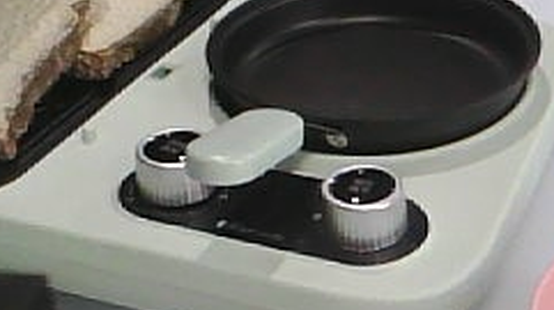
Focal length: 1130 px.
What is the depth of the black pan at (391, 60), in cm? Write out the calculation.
Physical size ≈ 15.5 cm
Opposite edges: (210, 63), (534, 63)
Apparent size = 534 − 210 = 324 px
Distance = focal length × physical size / apparent size = 1130 × 15.5 / 324 = 54.1 cm
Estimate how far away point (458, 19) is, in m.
0.600
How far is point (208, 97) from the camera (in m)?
0.548
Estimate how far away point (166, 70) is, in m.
0.576
